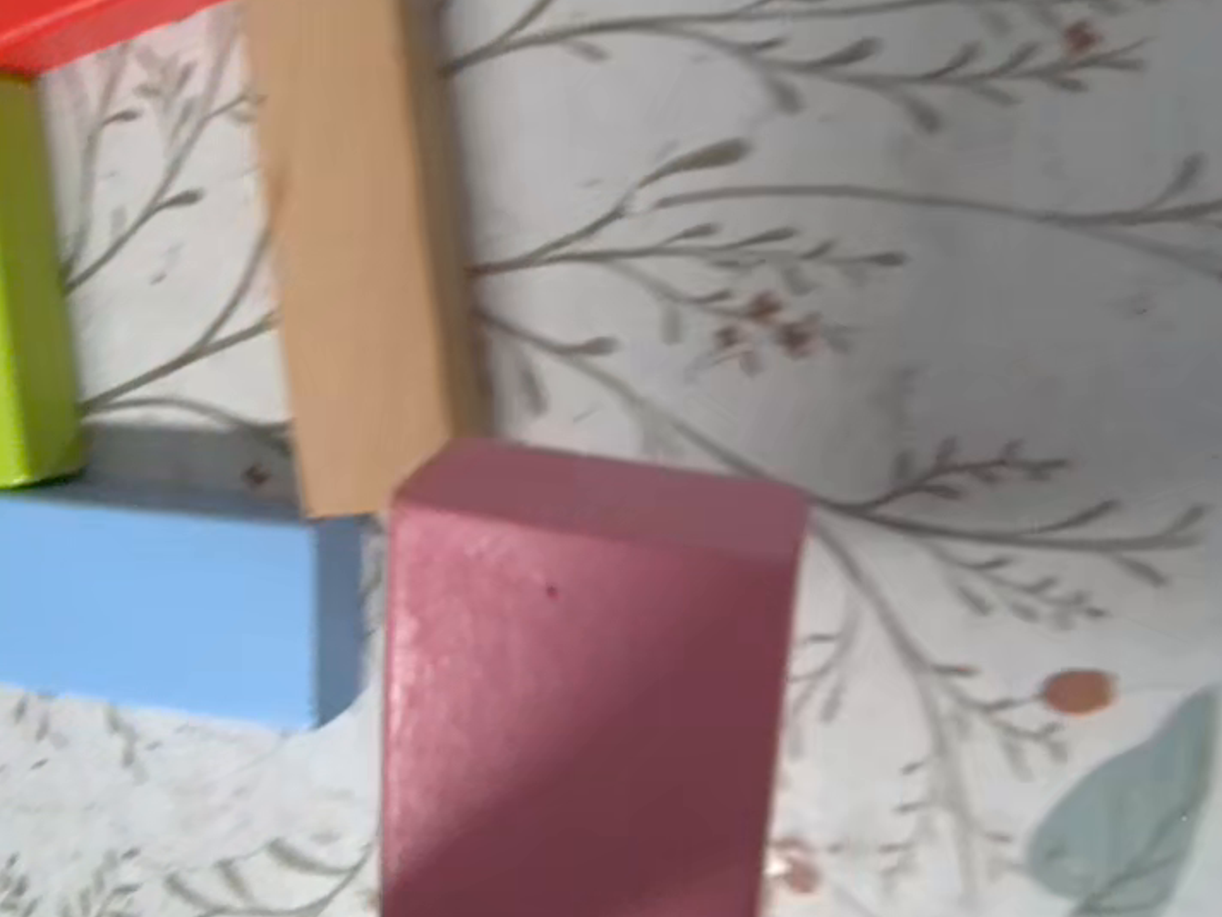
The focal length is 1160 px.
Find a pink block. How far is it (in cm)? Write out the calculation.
Position in the image: (587, 586)
Endpoints: (384, 853), (760, 897)
Span in pixels = sqrt((760 - 384)^2 + (897 - 853)^2) = 379 px
Physical span: about 2.8 cm
Depth = focal length * physical span / span in pixels = 1160 * 2.8 / 379 = 8.6 cm
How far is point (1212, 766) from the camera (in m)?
0.14
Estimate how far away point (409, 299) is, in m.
0.16
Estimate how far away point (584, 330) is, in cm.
16.4
